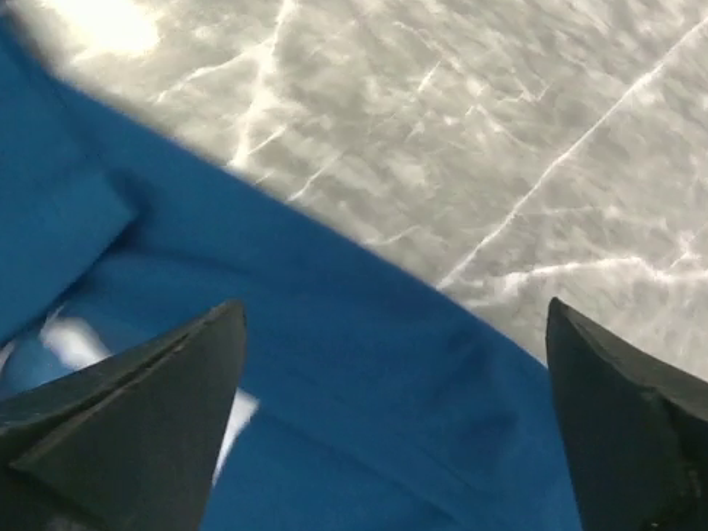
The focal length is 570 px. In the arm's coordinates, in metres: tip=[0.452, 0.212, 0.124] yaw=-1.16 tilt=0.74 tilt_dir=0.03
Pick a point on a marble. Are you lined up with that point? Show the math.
Marble: at (593, 102)
Going straight down, the gripper lands at: (330, 245)
Error right in the image ~ 0.133 m
Error up in the image ~ 0.060 m
Image right, in the arm's axes = (cos(yaw), sin(yaw)) = (cos(-1.16), sin(-1.16)) = (0.399, -0.917)
Image up, in the arm's axes = (-sin(yaw), cos(yaw)) = (0.917, 0.399)
Move = error right * image right + error up * image up = 0.133 * (0.399, -0.917) + 0.060 * (0.917, 0.399) = (0.108, -0.098) m
Target = tip + move = (0.452, 0.212) + (0.108, -0.098) = (0.560, 0.114) m
Distance to move = sqrt(0.108**2 + (-0.098)**2) = 0.146 m
Lined up (within 0.02 m)? 0.146 >= 0.02, so no
